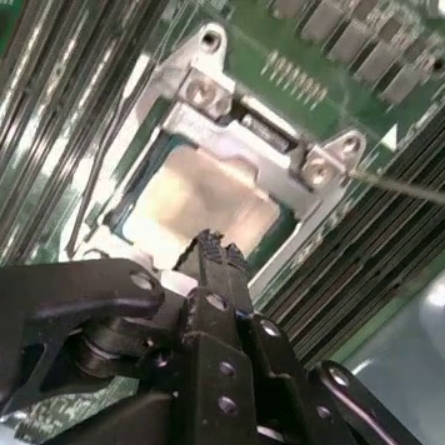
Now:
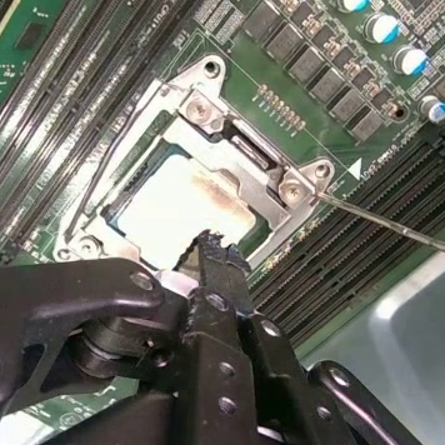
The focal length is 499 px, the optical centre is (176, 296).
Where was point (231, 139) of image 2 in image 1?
[242, 120]
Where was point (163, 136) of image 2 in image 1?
[163, 127]
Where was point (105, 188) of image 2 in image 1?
[106, 192]
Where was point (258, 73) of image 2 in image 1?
[265, 39]
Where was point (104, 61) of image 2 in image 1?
[85, 48]
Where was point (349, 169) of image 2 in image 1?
[383, 139]
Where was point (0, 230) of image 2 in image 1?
out of view
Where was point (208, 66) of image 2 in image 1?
[206, 39]
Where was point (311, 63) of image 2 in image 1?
[327, 19]
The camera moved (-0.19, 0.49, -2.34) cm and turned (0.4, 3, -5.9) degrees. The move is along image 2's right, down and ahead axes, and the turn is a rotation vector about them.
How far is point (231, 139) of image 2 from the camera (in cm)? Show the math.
In image 1: (242, 120)
Lens distortion: small
With the camera's turn undone = (242, 120) rotated by (-0.4, -3, 5.9) degrees = (233, 131)
Disparity in y = 131 - 139 = -8 px, too small to triangulate
Depth by eye ~ 17.8 cm
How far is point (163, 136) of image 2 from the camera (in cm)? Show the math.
In image 1: (163, 127)
Lens distortion: small
With the camera's turn undone = (163, 127) rotated by (-0.4, -3, 5.9) degrees = (154, 129)
Disparity in x = 154 - 163 = -9 px, too small to triangulate
Depth by eye ~ 17.8 cm
